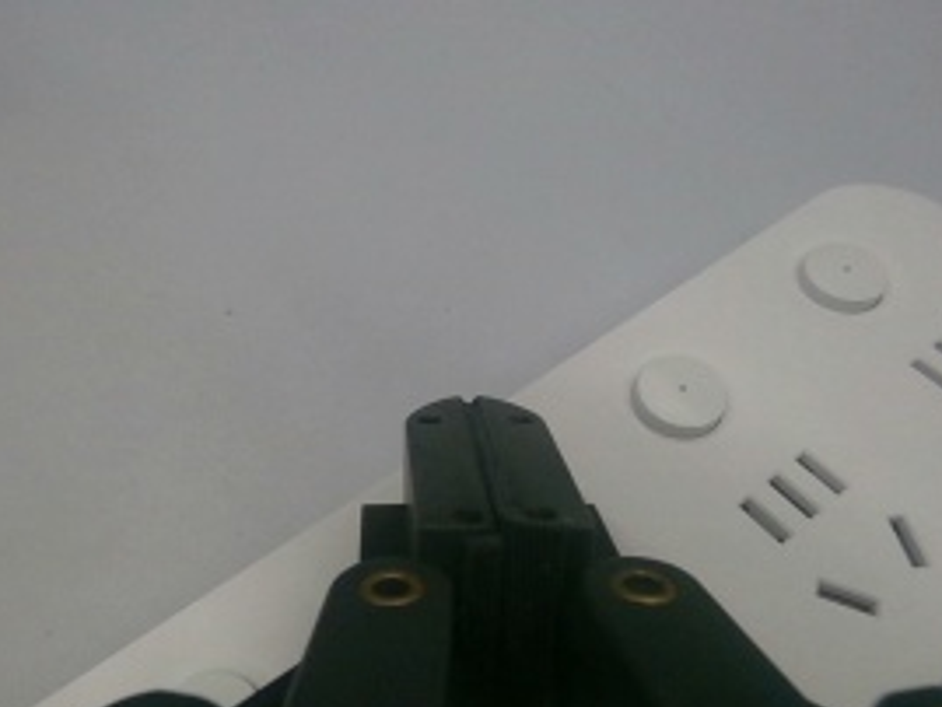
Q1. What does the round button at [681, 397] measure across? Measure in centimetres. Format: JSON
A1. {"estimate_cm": 1.4}

